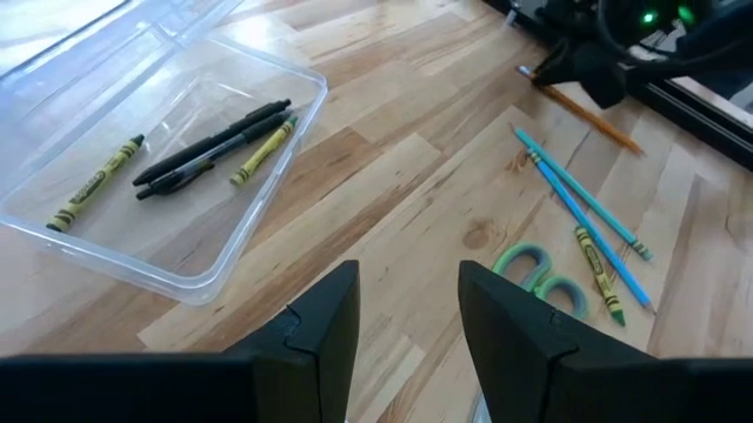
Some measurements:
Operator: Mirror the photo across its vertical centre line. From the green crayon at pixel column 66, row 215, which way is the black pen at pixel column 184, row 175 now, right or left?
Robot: left
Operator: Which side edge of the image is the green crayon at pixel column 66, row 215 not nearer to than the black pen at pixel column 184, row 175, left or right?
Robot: right
